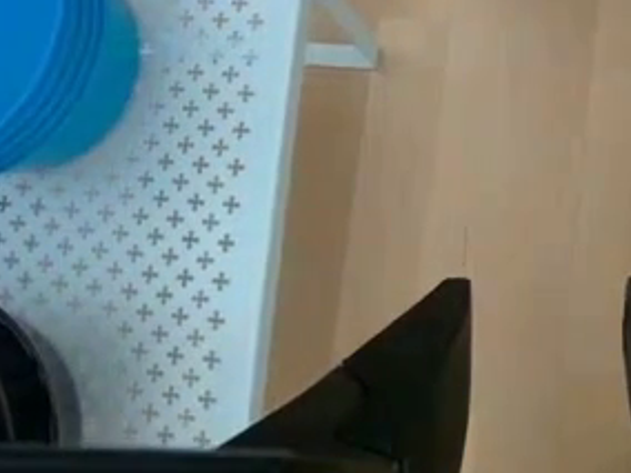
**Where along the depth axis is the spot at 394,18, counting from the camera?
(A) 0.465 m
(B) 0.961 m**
A

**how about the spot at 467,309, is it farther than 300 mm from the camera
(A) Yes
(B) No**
B

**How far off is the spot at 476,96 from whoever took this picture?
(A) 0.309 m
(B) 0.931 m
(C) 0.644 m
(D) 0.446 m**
D

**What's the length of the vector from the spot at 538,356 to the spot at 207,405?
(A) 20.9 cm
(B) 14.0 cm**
A

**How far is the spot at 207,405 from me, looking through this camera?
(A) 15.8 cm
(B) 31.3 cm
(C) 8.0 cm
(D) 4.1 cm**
B

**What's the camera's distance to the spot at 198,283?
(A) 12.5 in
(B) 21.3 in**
A

